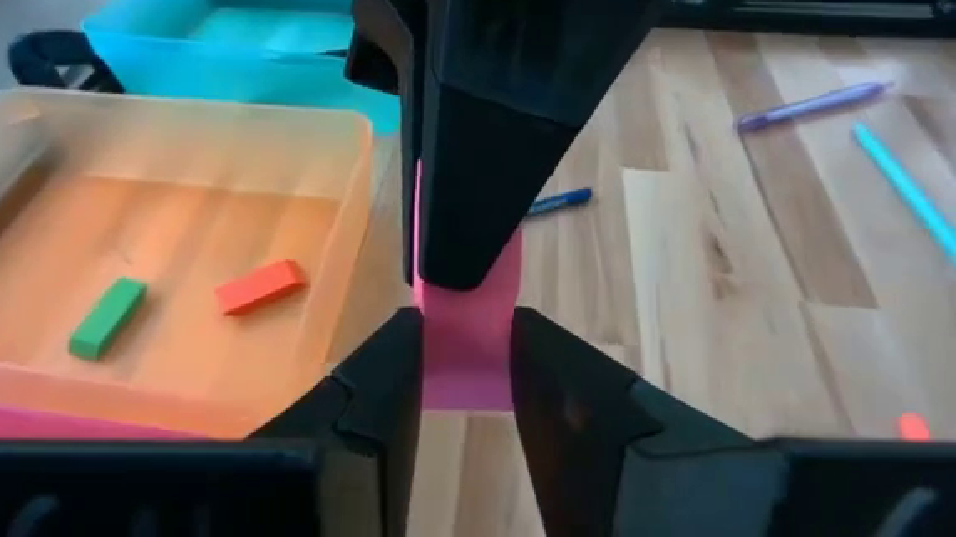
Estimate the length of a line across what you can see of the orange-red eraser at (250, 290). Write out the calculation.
Real size ≈ 4.8 cm
Edges: (220, 303), (300, 270)
Size in the image = √((300 - 220)² + (303 - 270)²) = 87 px
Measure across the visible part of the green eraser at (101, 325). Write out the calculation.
Real size ≈ 4.8 cm
Edges: (79, 355), (134, 282)
Size in the image = √((134 - 79)² + (355 - 282)²) = 91 px
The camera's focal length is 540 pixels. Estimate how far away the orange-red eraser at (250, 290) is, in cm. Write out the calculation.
Distance = focal length × real size / size in the image = 540 × 4.8 / 87 = 29.8 cm
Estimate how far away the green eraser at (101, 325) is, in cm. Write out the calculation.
Distance = focal length × real size / size in the image = 540 × 4.8 / 91 = 28.5 cm
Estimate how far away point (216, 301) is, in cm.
31.3
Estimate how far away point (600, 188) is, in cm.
36.4
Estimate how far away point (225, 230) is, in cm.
34.9
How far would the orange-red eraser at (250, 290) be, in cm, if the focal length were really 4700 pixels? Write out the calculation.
Distance = focal length × real size / size in the image = 4700 × 4.8 / 87 = 259.3 cm
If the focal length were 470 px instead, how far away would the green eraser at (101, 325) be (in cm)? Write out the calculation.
Distance = focal length × real size / size in the image = 470 × 4.8 / 91 = 24.8 cm
